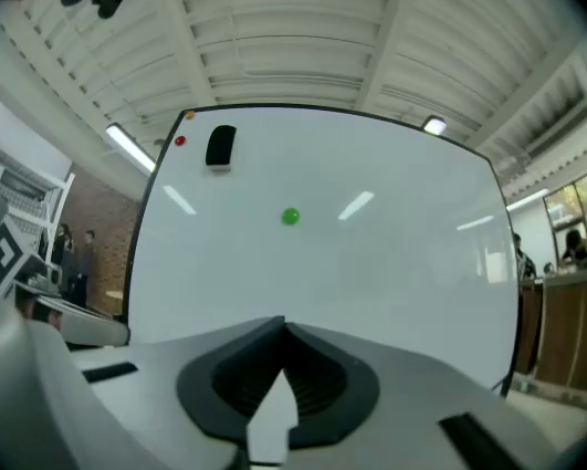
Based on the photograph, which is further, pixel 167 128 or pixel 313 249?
pixel 167 128

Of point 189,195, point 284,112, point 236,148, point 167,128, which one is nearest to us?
point 189,195

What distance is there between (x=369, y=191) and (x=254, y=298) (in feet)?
1.01

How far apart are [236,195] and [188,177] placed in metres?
0.13

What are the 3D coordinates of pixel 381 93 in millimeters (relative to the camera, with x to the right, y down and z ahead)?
(907, -1407, 1271)

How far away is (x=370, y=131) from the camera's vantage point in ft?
1.28

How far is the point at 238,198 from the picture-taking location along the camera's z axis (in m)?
0.31

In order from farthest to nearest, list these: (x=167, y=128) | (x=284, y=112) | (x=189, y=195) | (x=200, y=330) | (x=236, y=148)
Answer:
1. (x=167, y=128)
2. (x=284, y=112)
3. (x=236, y=148)
4. (x=189, y=195)
5. (x=200, y=330)

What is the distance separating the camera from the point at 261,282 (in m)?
0.28

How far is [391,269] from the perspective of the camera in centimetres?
29.6

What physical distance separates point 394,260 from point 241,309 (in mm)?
296

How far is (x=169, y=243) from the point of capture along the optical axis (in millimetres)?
280

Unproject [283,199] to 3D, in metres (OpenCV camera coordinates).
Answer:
(-0.019, -0.068, 0.317)

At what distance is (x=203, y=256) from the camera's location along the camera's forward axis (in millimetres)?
279

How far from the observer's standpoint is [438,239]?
12.64 inches

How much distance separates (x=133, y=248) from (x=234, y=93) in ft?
6.02

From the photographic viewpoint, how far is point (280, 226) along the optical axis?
11.92 inches

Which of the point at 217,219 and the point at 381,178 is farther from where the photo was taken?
the point at 381,178

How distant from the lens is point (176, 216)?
29.5cm

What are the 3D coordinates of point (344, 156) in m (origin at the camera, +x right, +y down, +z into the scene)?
(0.118, -0.179, 0.355)

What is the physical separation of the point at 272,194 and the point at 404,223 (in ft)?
0.93

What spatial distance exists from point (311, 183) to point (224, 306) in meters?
0.28

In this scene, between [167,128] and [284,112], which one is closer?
[284,112]
